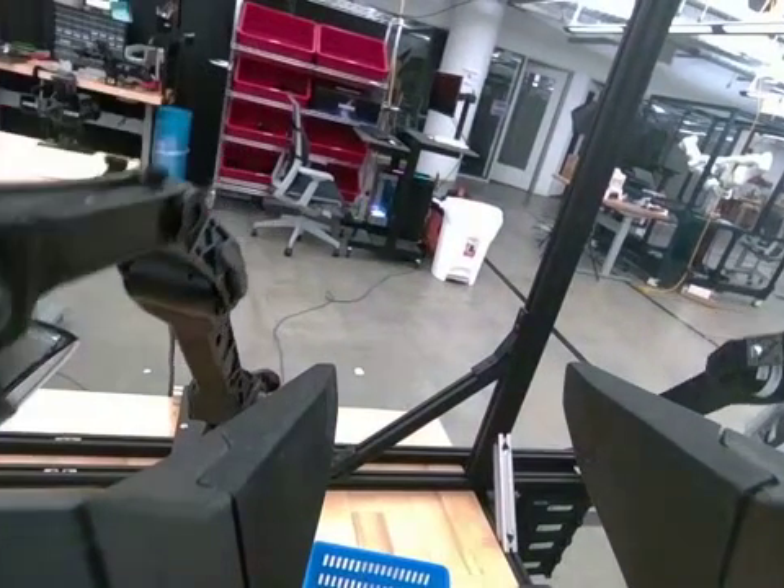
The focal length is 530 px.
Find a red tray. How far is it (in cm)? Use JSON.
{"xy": [350, 51], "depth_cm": 392.3}
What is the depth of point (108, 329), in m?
2.394
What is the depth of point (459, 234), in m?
3.918
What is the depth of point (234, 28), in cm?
372.4
